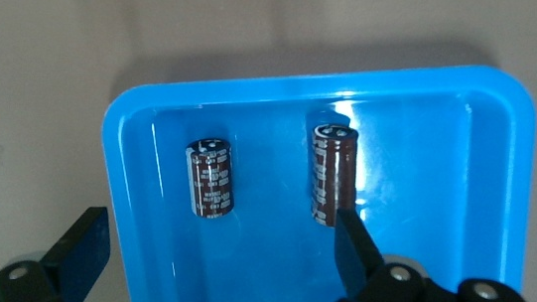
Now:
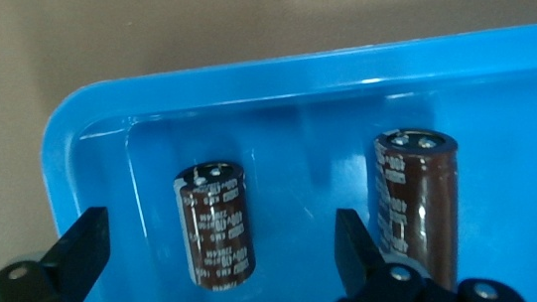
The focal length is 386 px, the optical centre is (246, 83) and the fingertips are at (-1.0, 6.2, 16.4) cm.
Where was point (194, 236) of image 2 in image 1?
[197, 183]
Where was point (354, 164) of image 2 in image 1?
[300, 144]
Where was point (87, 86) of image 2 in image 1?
[135, 87]
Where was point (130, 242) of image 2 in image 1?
[152, 188]
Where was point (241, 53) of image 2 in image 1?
[232, 70]
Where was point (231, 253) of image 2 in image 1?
[220, 194]
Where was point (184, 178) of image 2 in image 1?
[192, 147]
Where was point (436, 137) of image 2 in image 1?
[348, 130]
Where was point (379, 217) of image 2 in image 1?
[312, 177]
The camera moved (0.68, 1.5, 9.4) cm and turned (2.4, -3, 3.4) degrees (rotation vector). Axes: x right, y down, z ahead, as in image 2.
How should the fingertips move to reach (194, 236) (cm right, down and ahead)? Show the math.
Match in image 1: (197, 183)
Lens distortion: small
Without the rotation = (197, 183) rotated by (-2.4, 3, -3.4) degrees = (223, 202)
Shift in y = 202 − 236 = -34 px
Pixels from centre = 202 − 83 = 119 px
Depth = (focal length × move down − pixels from centre × move ahead) ÷ shift = (386 × 1.5 − 119 × 9.4) ÷ (-34) = (579 − 1118.6) ÷ (-34) = -539.6 ÷ (-34) = 15.9 cm
Right of the camera = (x − centre x) × depth ÷ focal length = (194 − 246) × 15.9 ÷ 386 = -2.1 cm
Down from the camera = (y − centre y) × depth ÷ focal length = (236 − 83) × 15.9 ÷ 386 = 6.3 cm
From the fingertips = (right, down, depth) − fingertips = (-2.1, 6.3, 15.9) − (-1.0, 6.2, 16.4) = (-1.1, 0.1, -0.5) cm
Between the fingers? yes
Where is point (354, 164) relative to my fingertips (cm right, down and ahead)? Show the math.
Match in image 1: (300, 144)
Lens distortion: small
Without the rotation = (300, 144) rotated by (-2.4, 3, -3.4) degrees = (325, 157)
Shift in x = 325 − 354 = -29 px
Pixels from centre = 325 − 246 = 79 px
Depth = (focal length × move right − pixels from centre × move ahead) ÷ shift = (386 × 0.68 − 79 × 9.4) ÷ (-29) = (262.48 − 742.6) ÷ (-29) = -480.12 ÷ (-29) = 16.6 cm
Right of the camera = (x − centre x) × depth ÷ focal length = (354 − 246) × 16.6 ÷ 386 = 4.6 cm
Down from the camera = (y − centre y) × depth ÷ focal length = (164 − 83) × 16.6 ÷ 386 = 3.5 cm
From the fingertips = (right, down, depth) − fingertips = (4.6, 3.5, 16.6) − (-1.0, 6.2, 16.4) = (5.6, -2.7, 0.2) cm
Between the fingers? no
